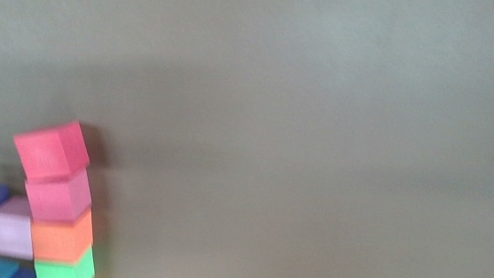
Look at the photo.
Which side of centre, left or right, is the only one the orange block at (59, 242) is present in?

left

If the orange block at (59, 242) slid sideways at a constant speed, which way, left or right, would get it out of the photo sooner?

left

